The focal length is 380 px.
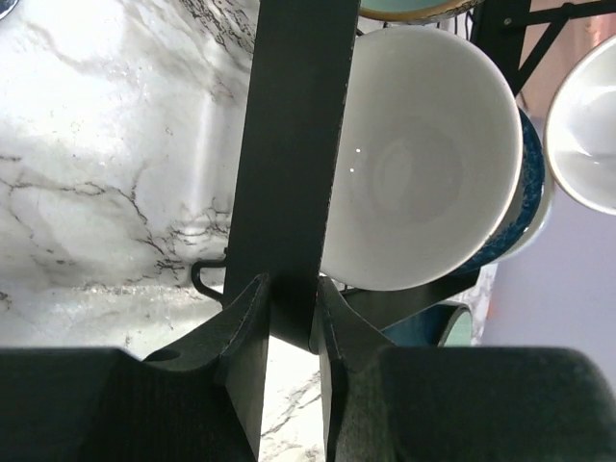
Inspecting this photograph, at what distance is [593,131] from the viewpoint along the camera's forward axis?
0.268m

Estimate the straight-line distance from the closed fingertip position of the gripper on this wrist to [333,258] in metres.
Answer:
0.037

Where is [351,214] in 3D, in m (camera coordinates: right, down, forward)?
(0.020, -0.011, 0.189)

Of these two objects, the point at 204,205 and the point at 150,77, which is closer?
the point at 150,77

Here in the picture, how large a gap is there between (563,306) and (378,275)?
2.550 ft

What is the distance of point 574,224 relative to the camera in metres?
0.761

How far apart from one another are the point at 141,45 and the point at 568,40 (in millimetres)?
530

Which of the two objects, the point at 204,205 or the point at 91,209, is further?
the point at 204,205

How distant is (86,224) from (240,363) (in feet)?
0.312

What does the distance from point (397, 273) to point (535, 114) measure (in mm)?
756

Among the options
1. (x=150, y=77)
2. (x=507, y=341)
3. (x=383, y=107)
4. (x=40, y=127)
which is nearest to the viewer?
(x=40, y=127)

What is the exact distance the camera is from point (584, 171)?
266 mm

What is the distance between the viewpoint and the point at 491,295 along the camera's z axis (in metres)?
0.817

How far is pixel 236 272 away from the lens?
161 mm

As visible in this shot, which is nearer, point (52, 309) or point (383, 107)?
point (52, 309)

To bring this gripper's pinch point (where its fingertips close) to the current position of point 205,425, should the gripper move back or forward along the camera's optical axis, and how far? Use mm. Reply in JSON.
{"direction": "back", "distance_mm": 86}

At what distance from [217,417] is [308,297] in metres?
0.075

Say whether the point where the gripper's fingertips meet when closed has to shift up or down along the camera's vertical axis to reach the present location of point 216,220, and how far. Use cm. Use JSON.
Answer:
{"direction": "up", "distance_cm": 2.6}

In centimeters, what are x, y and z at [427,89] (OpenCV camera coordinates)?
(5.0, -6.3, 16.1)

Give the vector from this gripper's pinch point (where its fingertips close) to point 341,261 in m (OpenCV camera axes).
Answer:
(0.021, -0.007, 0.031)

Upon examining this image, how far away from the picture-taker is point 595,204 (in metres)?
0.253

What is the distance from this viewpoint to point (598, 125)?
0.266 metres

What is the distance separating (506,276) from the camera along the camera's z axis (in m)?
0.826

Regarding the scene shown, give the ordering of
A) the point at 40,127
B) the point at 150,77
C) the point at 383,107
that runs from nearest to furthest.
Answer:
1. the point at 40,127
2. the point at 150,77
3. the point at 383,107

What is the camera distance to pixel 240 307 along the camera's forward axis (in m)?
0.108

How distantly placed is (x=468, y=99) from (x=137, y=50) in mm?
132

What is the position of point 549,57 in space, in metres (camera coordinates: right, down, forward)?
(0.334, -0.250, 0.523)
